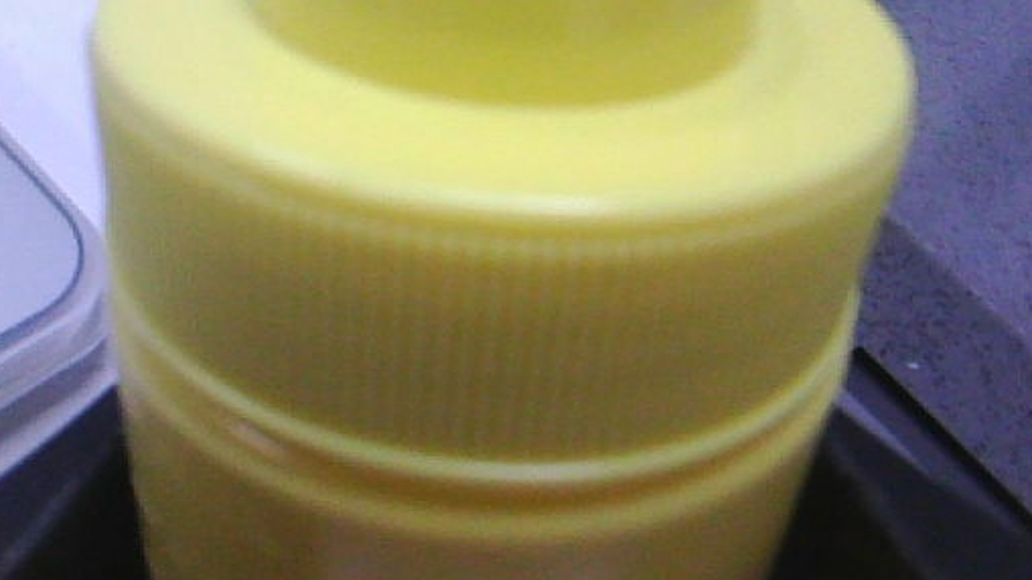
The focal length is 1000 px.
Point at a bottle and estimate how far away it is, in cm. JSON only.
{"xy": [505, 153], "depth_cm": 5.8}
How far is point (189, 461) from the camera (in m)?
0.07
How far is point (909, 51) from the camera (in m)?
0.36
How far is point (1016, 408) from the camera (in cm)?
28.3
